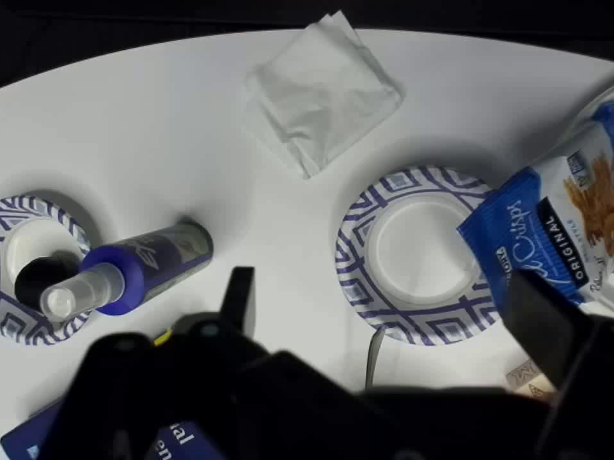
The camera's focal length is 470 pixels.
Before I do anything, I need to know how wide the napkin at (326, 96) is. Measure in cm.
That'd be about 12.2 cm.
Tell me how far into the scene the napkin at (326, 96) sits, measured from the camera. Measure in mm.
Somewhere near 413 mm.
